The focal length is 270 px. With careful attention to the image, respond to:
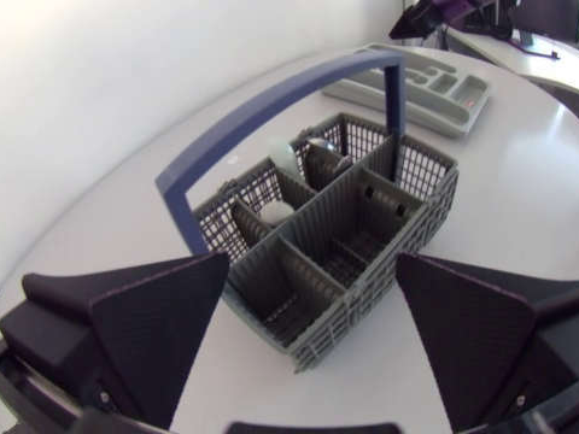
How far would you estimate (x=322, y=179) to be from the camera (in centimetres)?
28.2

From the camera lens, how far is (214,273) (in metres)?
0.096

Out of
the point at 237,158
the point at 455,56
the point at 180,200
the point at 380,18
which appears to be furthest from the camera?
the point at 380,18

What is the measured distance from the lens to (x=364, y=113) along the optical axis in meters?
0.492

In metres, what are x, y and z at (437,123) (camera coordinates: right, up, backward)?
(0.252, 0.158, -0.399)

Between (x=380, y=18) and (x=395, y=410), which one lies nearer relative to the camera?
(x=395, y=410)

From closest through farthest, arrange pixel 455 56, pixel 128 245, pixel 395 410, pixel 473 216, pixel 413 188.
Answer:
1. pixel 395 410
2. pixel 413 188
3. pixel 473 216
4. pixel 128 245
5. pixel 455 56

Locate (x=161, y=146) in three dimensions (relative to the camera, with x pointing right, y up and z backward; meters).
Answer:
(-0.295, 0.154, -0.559)

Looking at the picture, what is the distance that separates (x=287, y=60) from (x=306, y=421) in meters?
0.880

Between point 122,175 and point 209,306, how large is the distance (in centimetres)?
56.2

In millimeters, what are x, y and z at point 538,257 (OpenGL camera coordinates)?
(317, -61, -241)

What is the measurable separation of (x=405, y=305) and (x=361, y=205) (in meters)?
0.118

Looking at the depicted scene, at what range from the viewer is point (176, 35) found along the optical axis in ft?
1.631

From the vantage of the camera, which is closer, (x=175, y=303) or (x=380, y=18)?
(x=175, y=303)

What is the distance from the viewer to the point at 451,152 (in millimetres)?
386

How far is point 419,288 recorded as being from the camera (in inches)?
3.32

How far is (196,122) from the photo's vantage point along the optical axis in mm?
596

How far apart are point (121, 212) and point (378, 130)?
0.451 metres

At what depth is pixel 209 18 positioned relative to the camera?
0.523 metres

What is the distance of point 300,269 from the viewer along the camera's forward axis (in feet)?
0.668

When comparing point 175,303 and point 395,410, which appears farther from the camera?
point 395,410

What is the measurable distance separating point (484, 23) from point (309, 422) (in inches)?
60.41

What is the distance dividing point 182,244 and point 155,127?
380 mm
